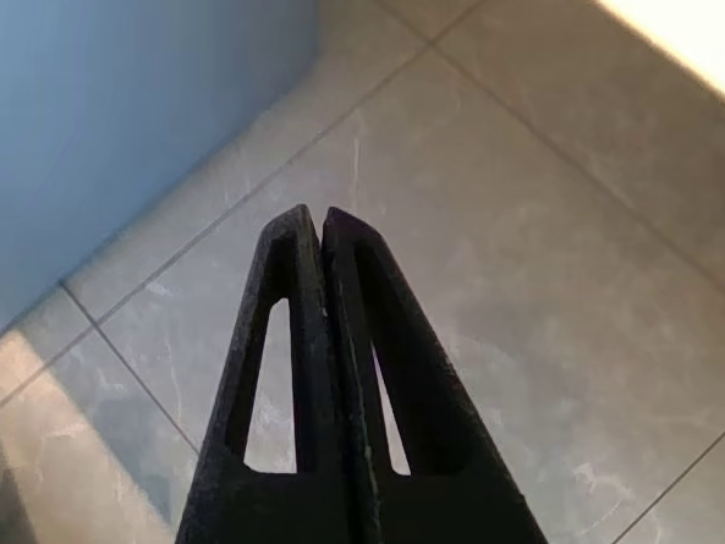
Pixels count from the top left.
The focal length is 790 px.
<question>From this vantage point, how far off is the spot at pixel (x=28, y=536) (metres)? Return JSON.</question>
<answer>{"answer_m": 0.976}</answer>
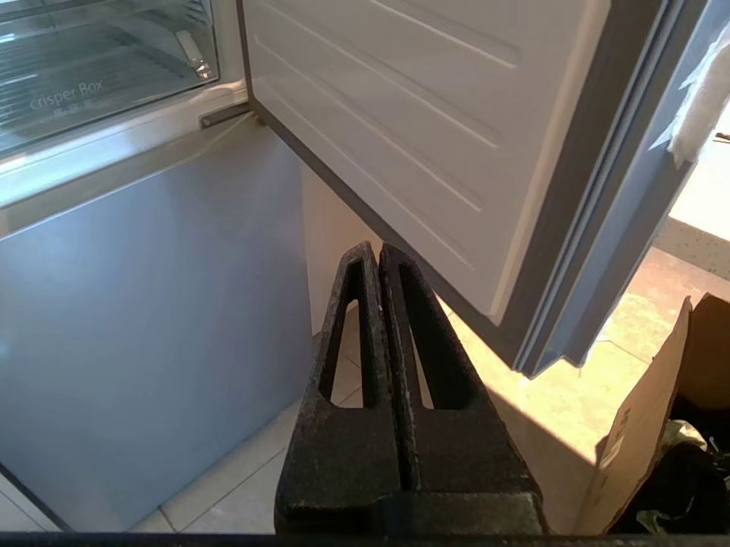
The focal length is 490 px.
<question>From this vantage point, how far off is the spot at pixel (x=540, y=156) (metres)? Return JSON.</question>
<answer>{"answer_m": 0.316}</answer>
